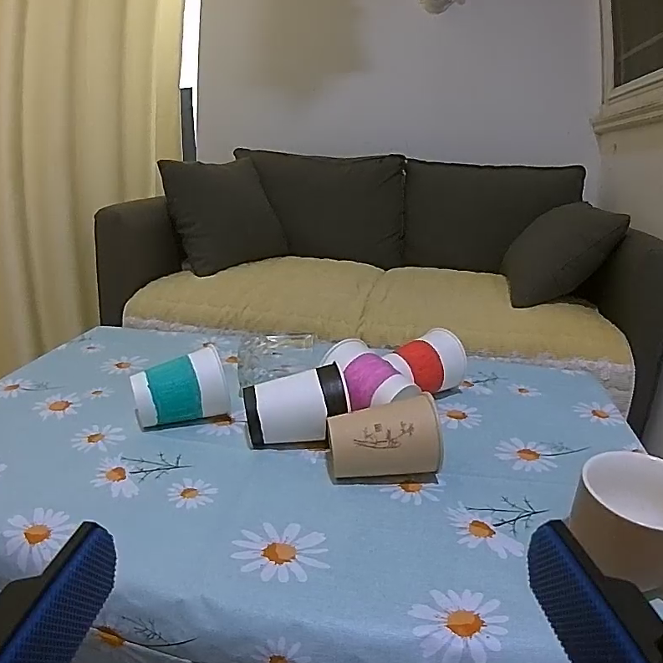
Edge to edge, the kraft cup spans 5.8 cm.
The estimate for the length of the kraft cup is 8.9 cm.
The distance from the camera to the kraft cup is 40.5 cm.
